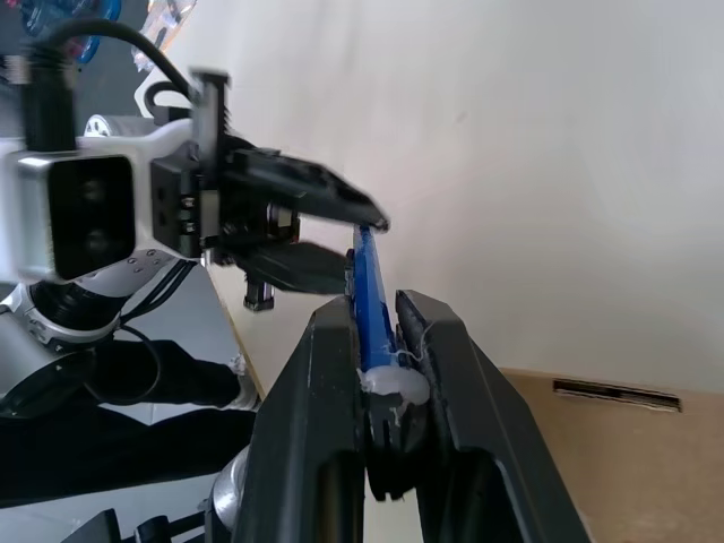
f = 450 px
- Guess how far the point at (60, 55) is from the lens. Use centimeters. No need to be exact.
- 14 cm
- Guess how far the point at (352, 96) is from the lens. Use centimeters. No need to be exact.
- 32 cm
- Guess how far the point at (220, 290) is from the lens. Use centimeters. No need to be exact.
- 34 cm
